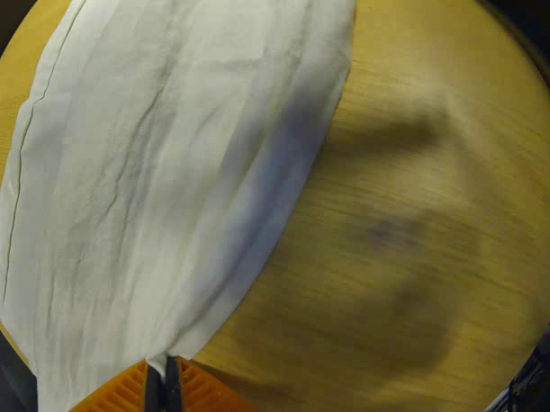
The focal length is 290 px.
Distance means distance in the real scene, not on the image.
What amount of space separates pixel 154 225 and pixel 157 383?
0.306 feet

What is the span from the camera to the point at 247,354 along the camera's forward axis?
4.80 inches

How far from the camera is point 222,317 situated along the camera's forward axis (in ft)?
0.417

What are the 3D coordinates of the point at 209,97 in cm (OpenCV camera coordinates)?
(-3.0, -6.6, 14.1)

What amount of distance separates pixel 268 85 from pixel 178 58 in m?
0.068

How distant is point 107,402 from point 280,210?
4.57 inches

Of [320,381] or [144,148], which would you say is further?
[144,148]

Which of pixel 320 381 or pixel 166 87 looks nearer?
pixel 320 381

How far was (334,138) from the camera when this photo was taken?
0.121m

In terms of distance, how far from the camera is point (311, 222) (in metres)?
0.121

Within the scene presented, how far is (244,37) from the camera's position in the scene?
0.137 meters

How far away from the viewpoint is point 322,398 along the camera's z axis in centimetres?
10.9

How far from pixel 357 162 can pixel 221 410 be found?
0.401ft

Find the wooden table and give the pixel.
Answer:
(427,203)

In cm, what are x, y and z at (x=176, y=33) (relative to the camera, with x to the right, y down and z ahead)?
(-4.9, -13.1, 15.1)

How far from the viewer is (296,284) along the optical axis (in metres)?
0.120

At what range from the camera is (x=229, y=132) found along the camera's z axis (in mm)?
134
